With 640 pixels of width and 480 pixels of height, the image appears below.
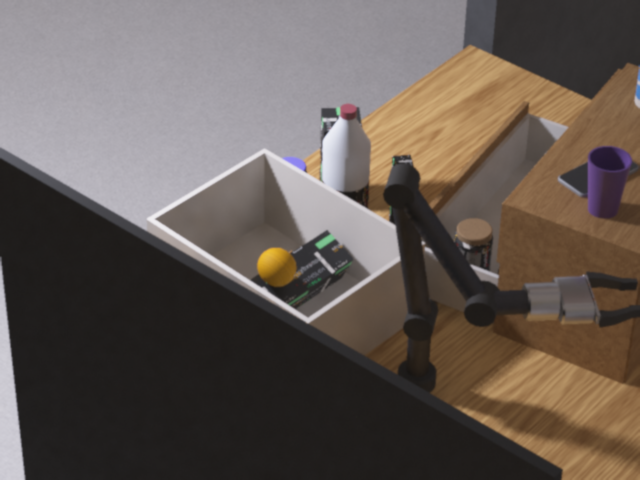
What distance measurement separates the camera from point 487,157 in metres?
3.720

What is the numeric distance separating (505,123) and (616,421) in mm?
709

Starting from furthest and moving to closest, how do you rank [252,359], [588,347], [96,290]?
[588,347]
[96,290]
[252,359]

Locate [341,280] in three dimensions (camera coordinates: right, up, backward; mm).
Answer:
(40, -75, -3604)

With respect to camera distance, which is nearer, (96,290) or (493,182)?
(96,290)

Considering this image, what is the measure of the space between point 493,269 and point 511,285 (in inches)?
8.34

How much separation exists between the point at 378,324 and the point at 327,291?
177 millimetres

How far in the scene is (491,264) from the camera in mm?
3636

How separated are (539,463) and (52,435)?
1154mm

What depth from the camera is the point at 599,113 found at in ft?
11.596

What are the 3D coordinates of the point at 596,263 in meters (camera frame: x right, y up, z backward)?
(0.468, -0.040, -3.283)

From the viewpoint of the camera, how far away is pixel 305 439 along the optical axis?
9.675 ft

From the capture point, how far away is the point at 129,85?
5.244 m

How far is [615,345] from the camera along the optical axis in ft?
11.032

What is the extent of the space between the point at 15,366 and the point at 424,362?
0.728 metres

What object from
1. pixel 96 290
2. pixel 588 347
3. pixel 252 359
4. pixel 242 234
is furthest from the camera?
pixel 242 234

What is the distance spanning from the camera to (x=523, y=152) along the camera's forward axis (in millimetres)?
3873

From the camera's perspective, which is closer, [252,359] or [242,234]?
[252,359]

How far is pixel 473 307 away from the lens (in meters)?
3.103

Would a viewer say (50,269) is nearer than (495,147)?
Yes

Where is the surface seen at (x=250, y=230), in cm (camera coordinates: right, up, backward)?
(-13.3, 1.8, -371.1)

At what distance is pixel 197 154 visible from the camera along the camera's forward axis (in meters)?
5.006

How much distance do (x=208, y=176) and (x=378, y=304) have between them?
160.2cm
